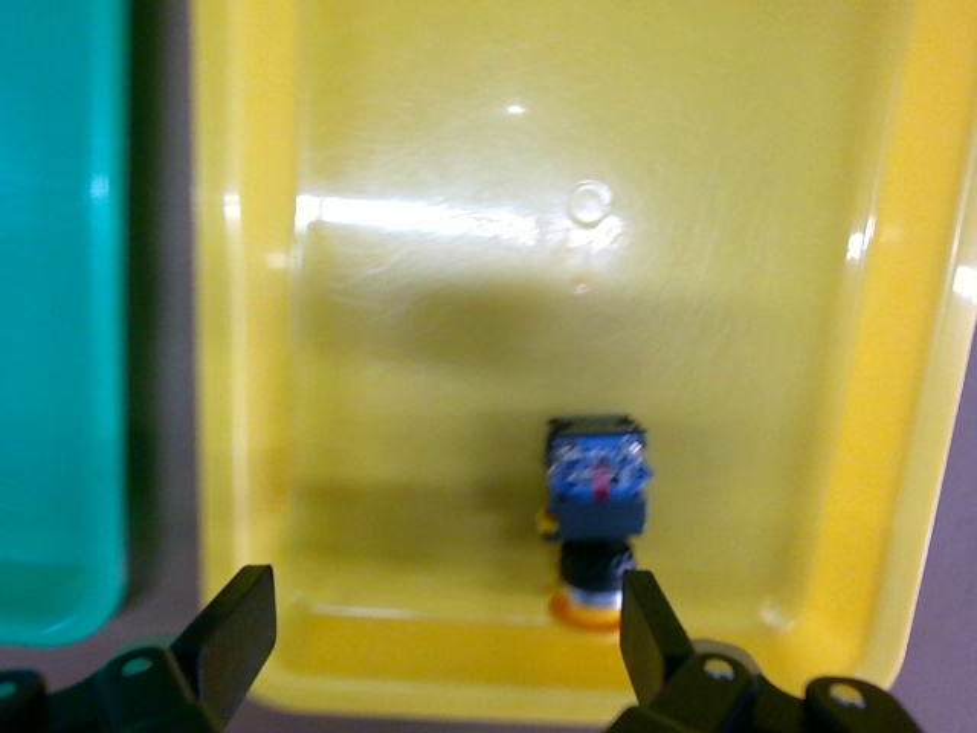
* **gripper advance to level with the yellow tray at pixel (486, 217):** 6.9cm
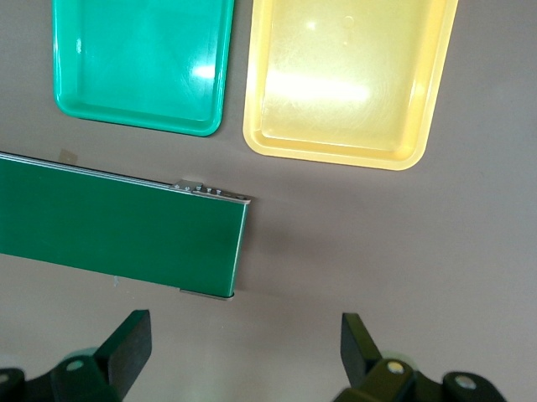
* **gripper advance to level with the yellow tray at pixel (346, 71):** 33.2cm
